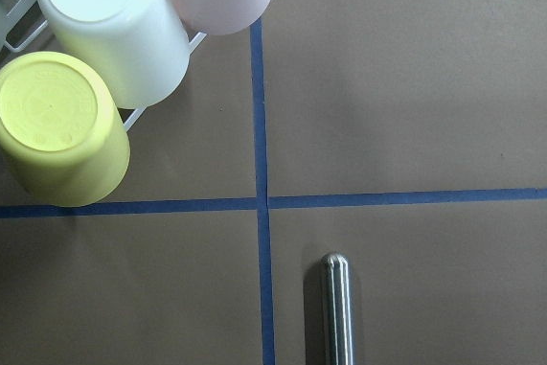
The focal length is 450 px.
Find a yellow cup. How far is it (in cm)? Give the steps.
Location: (54, 120)
Opposite edges: (4, 156), (113, 101)
Span in the image = √((113 − 4)² + (156 − 101)²) = 122 px
Physical span ≈ 5.8 cm
Depth = focal length × physical span / span in the image = 450 × 5.8 / 122 = 21.4 cm
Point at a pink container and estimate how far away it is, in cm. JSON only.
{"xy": [214, 11], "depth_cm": 27.0}
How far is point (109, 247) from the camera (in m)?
0.362
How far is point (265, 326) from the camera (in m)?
0.365
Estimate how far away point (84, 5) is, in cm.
20.9
